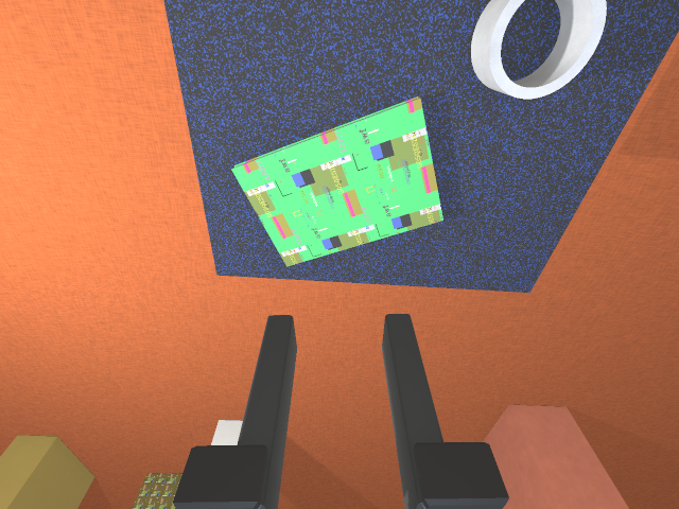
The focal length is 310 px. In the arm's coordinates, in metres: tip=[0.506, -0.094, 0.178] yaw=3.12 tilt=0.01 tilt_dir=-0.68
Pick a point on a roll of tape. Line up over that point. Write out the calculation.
Roll of tape: at (560, 60)
Going straight down, the gripper lands at: (338, 147)
Error right in the picture ~ 0.215 m
Error up in the picture ~ 0.084 m
Picture right, in the arm's axes = (cos(yaw), sin(yaw)) = (cos(3.12), sin(3.12)) = (-1.000, 0.022)
Picture up, in the arm's axes = (-sin(yaw), cos(yaw)) = (-0.022, -1.000)
Move = error right * picture right + error up * picture up = 0.215 * (-1.000, 0.022) + 0.084 * (-0.022, -1.000) = (-0.217, -0.079) m
New position = tip + move = (0.506, -0.094) + (-0.217, -0.079) = (0.289, -0.173) m
Length of the move = sqrt((-0.217)**2 + (-0.079)**2) = 0.231 m
Lined up before the move (within 0.02 m)? 0.231 >= 0.02, so no
